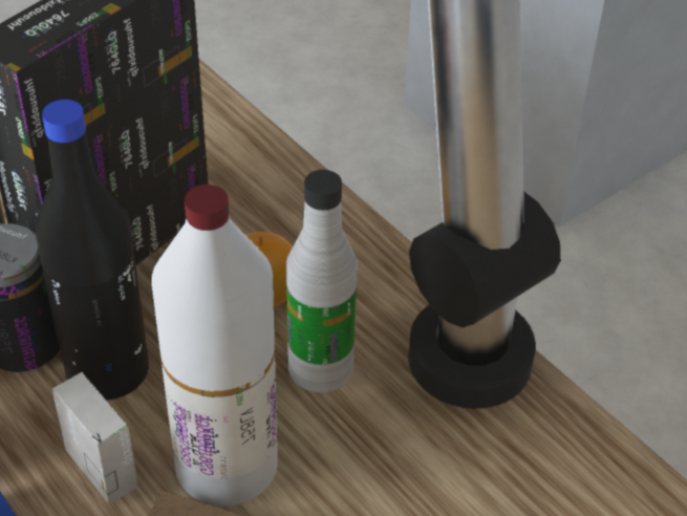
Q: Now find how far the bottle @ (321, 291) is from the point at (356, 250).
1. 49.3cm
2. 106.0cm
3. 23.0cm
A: 3. 23.0cm
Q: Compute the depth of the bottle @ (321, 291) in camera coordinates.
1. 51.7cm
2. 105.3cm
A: 2. 105.3cm
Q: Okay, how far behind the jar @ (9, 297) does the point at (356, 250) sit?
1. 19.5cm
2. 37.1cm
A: 1. 19.5cm
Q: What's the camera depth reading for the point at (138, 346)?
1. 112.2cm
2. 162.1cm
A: 1. 112.2cm
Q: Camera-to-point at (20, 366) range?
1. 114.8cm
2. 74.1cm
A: 1. 114.8cm
